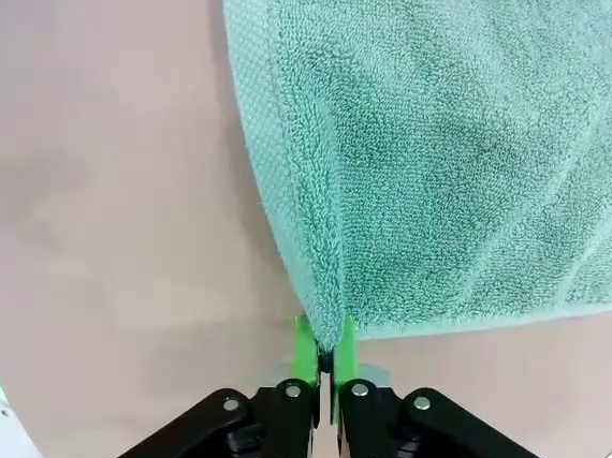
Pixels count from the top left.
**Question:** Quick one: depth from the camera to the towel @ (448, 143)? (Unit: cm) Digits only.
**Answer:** 13.4

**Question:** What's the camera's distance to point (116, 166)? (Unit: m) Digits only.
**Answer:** 0.136

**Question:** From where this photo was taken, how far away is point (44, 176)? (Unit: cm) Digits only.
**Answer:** 13.4

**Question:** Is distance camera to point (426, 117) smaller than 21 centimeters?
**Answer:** Yes

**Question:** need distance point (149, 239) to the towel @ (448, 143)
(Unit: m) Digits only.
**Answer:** 0.121

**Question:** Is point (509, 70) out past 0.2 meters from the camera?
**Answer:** No

